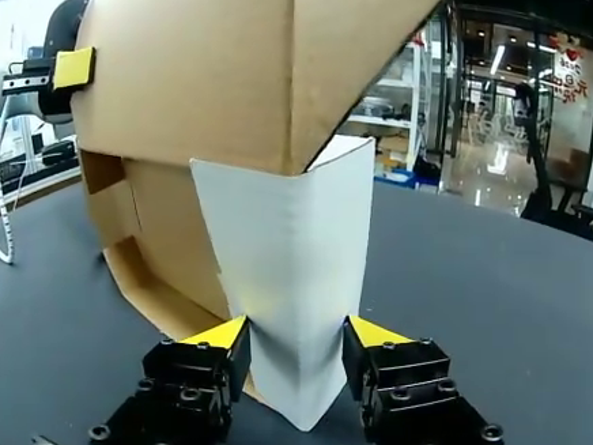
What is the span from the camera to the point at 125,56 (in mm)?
89

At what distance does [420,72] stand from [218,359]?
8.522 ft

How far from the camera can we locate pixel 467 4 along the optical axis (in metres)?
2.714

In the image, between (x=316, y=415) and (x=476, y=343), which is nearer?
(x=316, y=415)

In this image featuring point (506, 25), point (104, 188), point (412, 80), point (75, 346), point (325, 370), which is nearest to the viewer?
point (325, 370)

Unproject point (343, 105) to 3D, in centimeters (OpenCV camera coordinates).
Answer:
(1.1, -2.8, 6.4)

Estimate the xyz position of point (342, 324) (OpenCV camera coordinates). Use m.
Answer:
(0.018, 0.040, 0.108)

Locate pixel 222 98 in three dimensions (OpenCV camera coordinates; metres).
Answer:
(-0.021, -0.035, 0.073)

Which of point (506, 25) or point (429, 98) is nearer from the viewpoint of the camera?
point (429, 98)

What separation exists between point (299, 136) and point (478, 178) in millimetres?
3770

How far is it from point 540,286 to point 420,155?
2449 millimetres

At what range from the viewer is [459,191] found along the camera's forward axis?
2.633 metres

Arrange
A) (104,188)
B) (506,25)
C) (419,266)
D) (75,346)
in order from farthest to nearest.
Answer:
(506,25) → (419,266) → (104,188) → (75,346)

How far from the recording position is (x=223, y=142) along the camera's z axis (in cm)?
7.5

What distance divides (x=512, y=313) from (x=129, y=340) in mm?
303

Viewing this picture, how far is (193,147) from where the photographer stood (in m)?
0.082

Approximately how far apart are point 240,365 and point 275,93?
88 millimetres

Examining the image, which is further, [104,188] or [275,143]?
[104,188]

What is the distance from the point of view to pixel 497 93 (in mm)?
3873

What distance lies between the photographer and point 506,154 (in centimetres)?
385.9

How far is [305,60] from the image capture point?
62mm

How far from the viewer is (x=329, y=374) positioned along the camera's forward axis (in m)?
0.117

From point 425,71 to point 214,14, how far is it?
2646 millimetres
